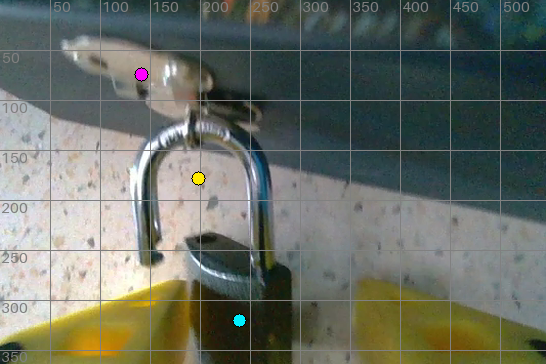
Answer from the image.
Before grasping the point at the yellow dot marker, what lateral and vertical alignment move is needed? The lateral and vertical move bringing the gripper in line with the point at the yellow dot marker is 21 mm to the left and 12 mm up.
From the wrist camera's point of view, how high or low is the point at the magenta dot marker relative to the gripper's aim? In the eye-in-hand camera, the up/down gap between the gripper's aim and the point at the magenta dot marker is 54 mm up.
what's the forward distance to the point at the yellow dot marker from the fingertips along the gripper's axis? To be level with the point at the yellow dot marker, the gripper must still advance 34 mm.
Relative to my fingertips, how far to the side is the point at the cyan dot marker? I need to move sideways to line up with the point at the cyan dot marker, and the move is 7 mm to the left.
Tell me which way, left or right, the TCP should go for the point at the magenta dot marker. Relative to the end effector, the point at the magenta dot marker falls on the left.
